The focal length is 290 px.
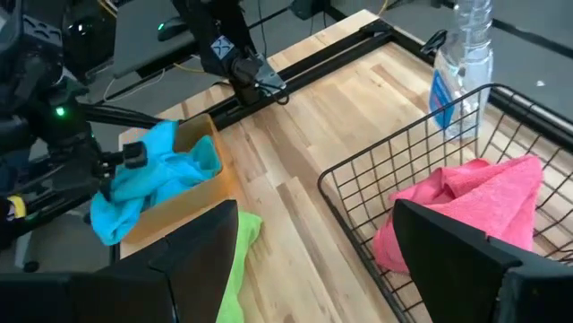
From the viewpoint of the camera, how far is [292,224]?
1.600ft

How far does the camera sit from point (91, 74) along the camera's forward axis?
9.584 feet

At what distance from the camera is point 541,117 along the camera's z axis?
454mm

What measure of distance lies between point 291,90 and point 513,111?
1.419 ft

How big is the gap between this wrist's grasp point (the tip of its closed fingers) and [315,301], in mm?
342

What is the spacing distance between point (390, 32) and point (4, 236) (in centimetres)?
100.7

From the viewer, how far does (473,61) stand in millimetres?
386

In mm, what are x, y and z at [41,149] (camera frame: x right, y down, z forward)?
(-384, -20, 441)

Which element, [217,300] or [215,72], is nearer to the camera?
[217,300]

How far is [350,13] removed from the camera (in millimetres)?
2426

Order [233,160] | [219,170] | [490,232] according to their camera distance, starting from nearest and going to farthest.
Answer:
[490,232] < [219,170] < [233,160]

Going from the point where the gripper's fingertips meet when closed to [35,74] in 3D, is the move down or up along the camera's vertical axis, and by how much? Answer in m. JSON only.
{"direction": "up", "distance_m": 0.124}

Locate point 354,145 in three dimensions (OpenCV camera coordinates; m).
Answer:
(0.118, -0.031, 0.551)

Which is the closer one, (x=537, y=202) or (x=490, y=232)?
(x=490, y=232)

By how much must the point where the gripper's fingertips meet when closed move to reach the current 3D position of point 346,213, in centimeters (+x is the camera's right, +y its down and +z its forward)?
(7.7, 6.3, 36.1)

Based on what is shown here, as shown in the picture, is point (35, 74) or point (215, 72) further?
point (215, 72)

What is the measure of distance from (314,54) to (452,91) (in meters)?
0.396

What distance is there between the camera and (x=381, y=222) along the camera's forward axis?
0.443 m

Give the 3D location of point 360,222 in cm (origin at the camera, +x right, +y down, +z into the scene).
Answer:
(10.7, 9.4, 45.3)

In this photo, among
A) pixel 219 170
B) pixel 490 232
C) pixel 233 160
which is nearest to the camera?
pixel 490 232

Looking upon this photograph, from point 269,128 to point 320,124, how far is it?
0.371ft

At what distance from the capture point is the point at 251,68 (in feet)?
2.049

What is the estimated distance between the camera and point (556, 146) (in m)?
0.434

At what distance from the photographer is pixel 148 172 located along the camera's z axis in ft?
1.740

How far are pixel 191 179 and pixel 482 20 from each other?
0.501m

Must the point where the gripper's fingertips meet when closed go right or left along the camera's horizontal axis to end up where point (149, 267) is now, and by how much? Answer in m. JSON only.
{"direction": "left", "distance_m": 0.040}

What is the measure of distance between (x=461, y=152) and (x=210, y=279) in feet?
1.618
